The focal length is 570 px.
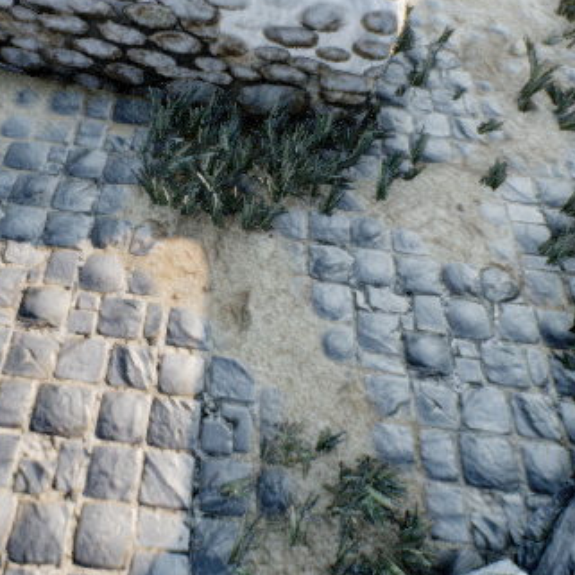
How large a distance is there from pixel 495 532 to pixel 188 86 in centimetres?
287

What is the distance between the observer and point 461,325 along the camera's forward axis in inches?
130

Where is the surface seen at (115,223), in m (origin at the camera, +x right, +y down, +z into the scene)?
(-0.99, -0.37, 3.15)

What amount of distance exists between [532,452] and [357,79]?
86.6 inches

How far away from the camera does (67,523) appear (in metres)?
2.38

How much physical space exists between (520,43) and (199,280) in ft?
11.4

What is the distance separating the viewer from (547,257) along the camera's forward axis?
12.0 ft

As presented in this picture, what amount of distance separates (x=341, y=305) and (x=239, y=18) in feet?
5.63

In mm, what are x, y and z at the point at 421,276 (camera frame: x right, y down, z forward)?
(733, -80, 3407)

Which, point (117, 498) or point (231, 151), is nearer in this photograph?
point (117, 498)

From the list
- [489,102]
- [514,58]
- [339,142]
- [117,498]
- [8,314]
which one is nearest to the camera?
[117,498]

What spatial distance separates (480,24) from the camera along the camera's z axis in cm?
483

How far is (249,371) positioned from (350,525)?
2.62ft

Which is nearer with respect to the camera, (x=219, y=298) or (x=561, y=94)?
(x=219, y=298)

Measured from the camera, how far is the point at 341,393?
295 cm

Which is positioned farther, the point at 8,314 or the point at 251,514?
the point at 8,314

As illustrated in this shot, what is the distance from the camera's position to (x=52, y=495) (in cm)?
242

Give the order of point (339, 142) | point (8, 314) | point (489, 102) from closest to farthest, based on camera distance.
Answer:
1. point (8, 314)
2. point (339, 142)
3. point (489, 102)

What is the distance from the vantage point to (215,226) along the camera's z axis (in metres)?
3.28

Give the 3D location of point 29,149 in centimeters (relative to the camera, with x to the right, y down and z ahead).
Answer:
(-159, -85, 328)

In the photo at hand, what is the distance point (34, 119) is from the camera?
3.41 meters

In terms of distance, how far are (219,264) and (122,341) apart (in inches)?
27.2

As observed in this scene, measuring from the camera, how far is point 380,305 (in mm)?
3253
